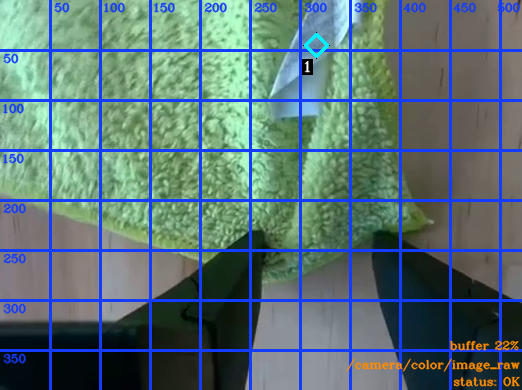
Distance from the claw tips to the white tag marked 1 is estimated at 6 centimetres.
